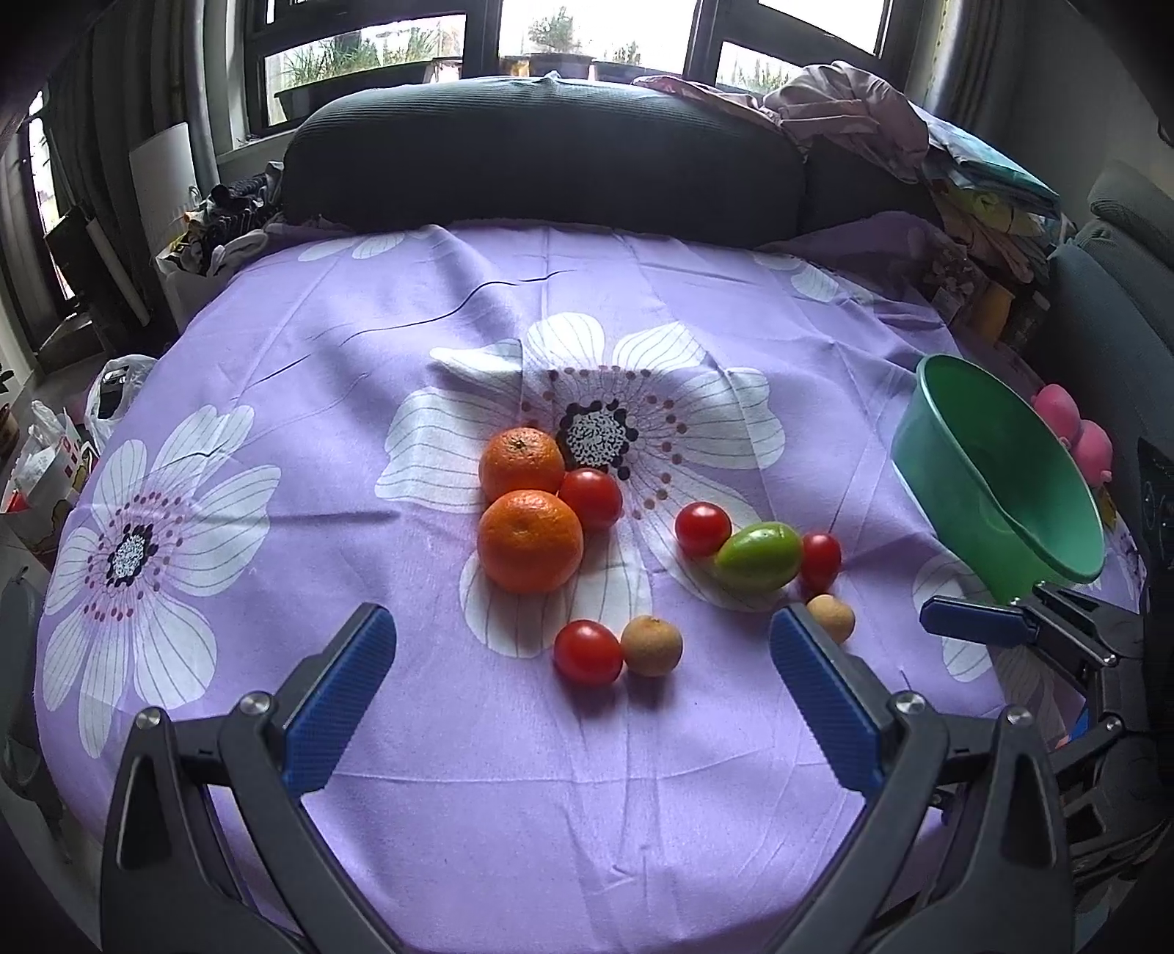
Would you mind estimating how wide the red tomato near [588, 654] is? I'd estimate 2.7 cm.
Estimate how far the dark cushion near [556, 150] lies from the red tomato near [588, 654] in the physical scene. ~56.2 cm
For the green tomato near [760, 558] and the dark cushion near [556, 150], which is farther from the camera? That's the dark cushion.
